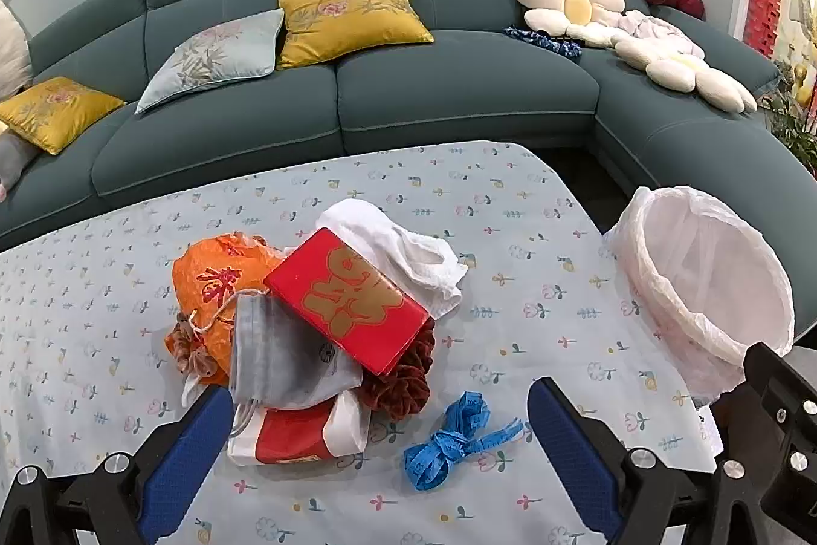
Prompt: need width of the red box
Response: 5.3 cm

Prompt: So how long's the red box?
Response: 9.2 cm

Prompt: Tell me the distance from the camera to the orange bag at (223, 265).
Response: 26.2 cm

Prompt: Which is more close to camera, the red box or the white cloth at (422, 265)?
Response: the red box

